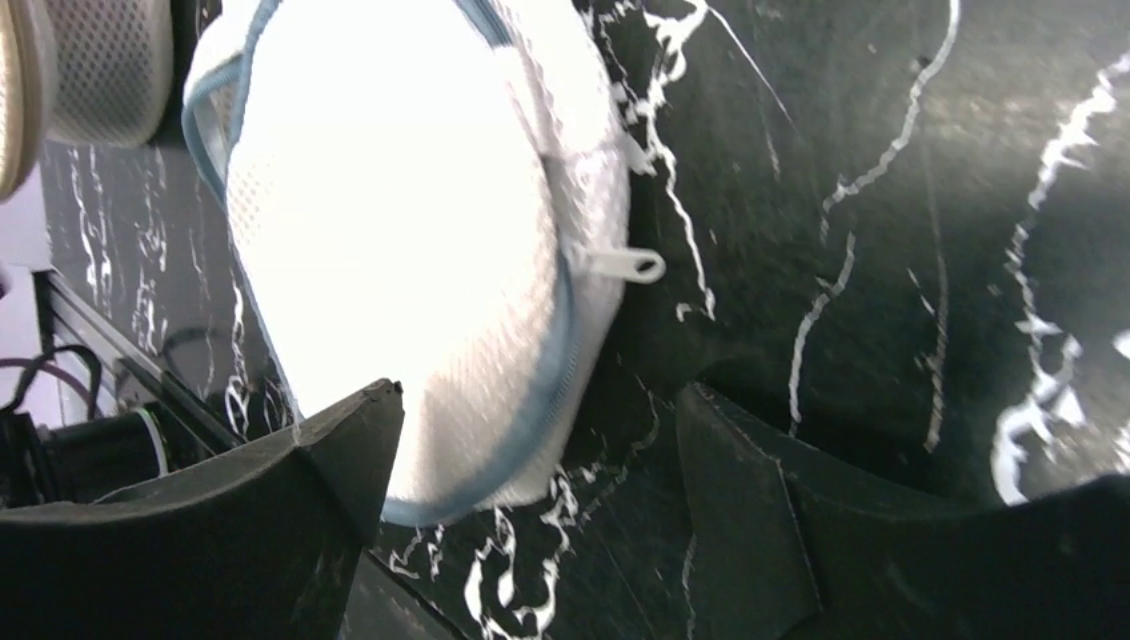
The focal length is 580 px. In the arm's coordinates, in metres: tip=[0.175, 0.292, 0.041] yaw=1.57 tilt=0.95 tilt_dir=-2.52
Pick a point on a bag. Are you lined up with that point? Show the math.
Bag: at (405, 134)
Going straight down, the gripper lands at: (535, 394)
Gap right in the picture ~ -0.031 m
Gap up in the picture ~ 0.067 m
Picture right, in the arm's axes = (cos(yaw), sin(yaw)) = (cos(1.57), sin(1.57)) = (0.001, 1.000)
Picture up, in the arm's axes = (-sin(yaw), cos(yaw)) = (-1.000, 0.001)
Move = gap right * picture right + gap up * picture up = -0.031 * (0.001, 1.000) + 0.067 * (-1.000, 0.001) = (-0.067, -0.031) m
New position = tip + move = (0.175, 0.292) + (-0.067, -0.031) = (0.108, 0.261) m
Length of the move = sqrt((-0.067)**2 + (-0.031)**2) = 0.074 m
Lined up (within 0.02 m)? 0.074 >= 0.02, so no
